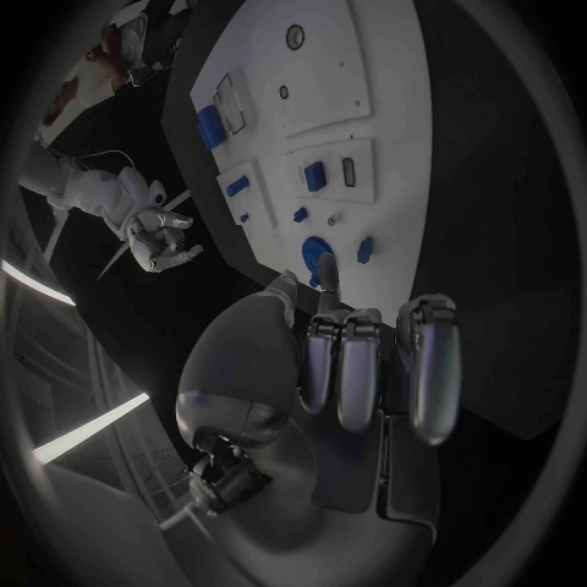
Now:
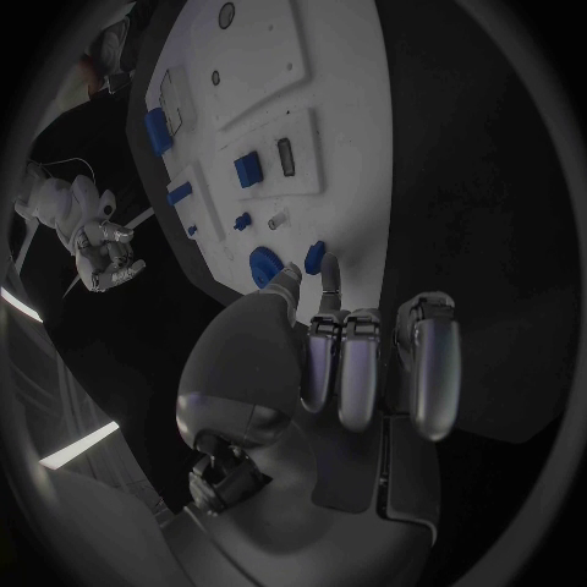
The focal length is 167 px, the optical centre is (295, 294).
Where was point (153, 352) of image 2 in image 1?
[184, 330]
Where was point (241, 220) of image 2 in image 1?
[299, 214]
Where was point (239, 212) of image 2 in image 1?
[296, 206]
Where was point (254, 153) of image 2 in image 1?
[320, 163]
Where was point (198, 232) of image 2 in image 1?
[250, 220]
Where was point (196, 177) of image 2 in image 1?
[254, 173]
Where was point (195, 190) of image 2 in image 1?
[252, 184]
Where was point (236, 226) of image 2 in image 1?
[295, 219]
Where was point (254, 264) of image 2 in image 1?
[307, 250]
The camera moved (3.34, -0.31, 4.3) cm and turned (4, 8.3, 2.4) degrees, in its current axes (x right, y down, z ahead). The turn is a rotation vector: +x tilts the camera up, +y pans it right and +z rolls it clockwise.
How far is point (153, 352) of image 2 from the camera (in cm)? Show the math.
In image 1: (184, 330)
Lens distortion: too large to triangulate
Depth by eye ≈ 103.4 cm
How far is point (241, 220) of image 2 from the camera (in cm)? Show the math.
In image 1: (299, 214)
Lens distortion: too large to triangulate
Depth by eye ≈ 17.8 cm
